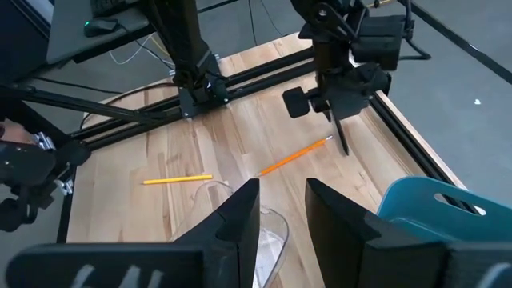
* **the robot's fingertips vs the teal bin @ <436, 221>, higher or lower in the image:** higher
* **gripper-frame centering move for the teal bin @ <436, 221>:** right 27.3 cm, down 20.7 cm
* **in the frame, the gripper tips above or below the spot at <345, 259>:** above
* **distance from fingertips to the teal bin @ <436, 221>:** 42.6 cm
